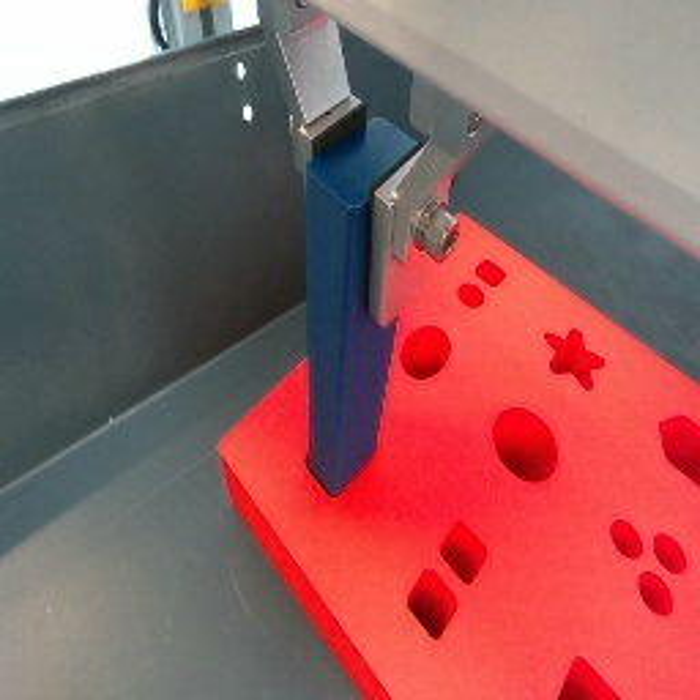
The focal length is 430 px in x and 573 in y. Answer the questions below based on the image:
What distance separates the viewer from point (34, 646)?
218 millimetres

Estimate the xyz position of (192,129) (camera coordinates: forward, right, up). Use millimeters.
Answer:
(255, -90, 99)

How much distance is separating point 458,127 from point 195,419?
24.1cm

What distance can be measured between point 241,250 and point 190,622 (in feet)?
0.58

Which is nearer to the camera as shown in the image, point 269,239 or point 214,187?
point 214,187

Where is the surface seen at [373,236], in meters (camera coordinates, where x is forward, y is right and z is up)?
(0.121, 0.009, 0.024)

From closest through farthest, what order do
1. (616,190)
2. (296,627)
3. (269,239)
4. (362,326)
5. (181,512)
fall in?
(616,190)
(362,326)
(296,627)
(181,512)
(269,239)

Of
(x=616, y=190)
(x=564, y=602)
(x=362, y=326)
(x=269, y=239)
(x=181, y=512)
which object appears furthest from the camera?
(x=269, y=239)

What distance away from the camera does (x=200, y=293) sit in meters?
0.29

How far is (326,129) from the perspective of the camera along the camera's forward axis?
0.12 m

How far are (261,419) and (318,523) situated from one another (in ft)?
0.18

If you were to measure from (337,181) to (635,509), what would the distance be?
207 millimetres

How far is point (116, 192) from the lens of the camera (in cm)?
24.1

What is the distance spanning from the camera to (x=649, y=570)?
0.20 m

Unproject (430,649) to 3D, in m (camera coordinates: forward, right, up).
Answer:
(0.181, 0.038, -0.096)

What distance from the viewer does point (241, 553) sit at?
0.809 ft

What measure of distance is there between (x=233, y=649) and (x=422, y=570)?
0.11 metres

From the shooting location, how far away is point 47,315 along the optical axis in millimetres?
240

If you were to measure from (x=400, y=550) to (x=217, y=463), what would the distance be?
0.13 metres

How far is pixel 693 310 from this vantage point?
0.29 m

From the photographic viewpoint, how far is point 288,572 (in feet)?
0.73

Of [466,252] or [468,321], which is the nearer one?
[468,321]

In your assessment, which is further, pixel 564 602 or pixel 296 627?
pixel 296 627
